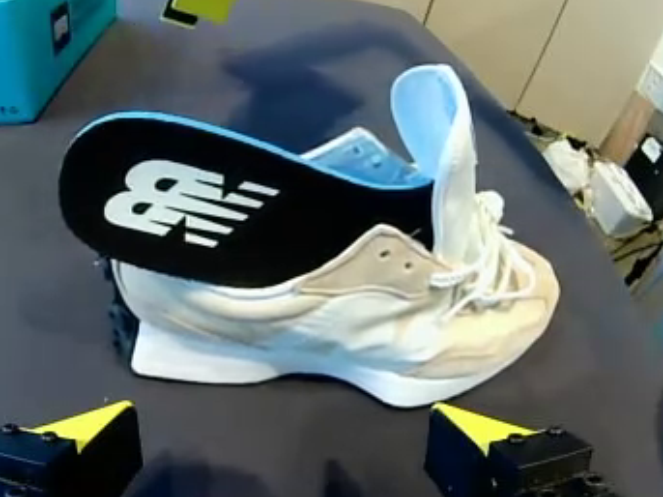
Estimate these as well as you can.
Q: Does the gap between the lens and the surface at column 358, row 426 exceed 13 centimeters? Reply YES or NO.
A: YES
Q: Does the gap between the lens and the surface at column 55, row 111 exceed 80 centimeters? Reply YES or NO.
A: NO
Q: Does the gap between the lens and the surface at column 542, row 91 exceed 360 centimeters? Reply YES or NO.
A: NO
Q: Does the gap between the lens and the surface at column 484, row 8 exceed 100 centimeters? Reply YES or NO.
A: YES
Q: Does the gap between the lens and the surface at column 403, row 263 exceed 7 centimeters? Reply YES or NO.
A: YES
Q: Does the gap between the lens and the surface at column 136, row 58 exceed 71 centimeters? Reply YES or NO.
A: NO
